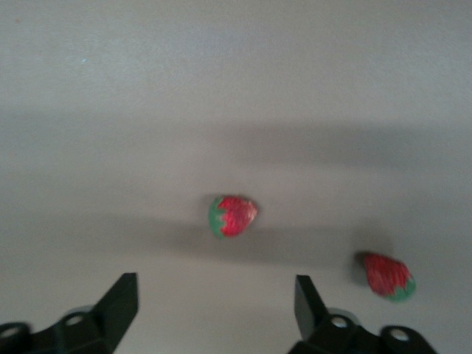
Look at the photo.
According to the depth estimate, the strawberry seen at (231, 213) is 0.21 meters from the camera.
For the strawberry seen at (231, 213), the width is 0.03 meters.
